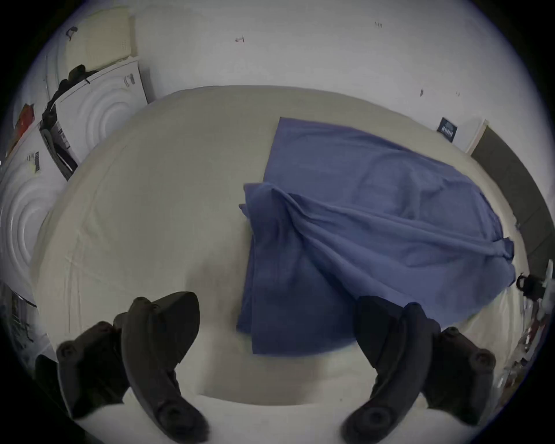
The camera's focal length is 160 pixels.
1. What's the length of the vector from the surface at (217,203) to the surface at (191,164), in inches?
Looks like 3.6 in.
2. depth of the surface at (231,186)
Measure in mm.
It's 172 mm away.
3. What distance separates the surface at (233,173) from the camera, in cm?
Looks like 18.3 cm.
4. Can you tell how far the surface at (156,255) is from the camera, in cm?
The camera is 12.7 cm from the surface at (156,255).
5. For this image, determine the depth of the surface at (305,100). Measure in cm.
Roughly 40.4 cm.
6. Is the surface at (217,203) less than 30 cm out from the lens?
yes
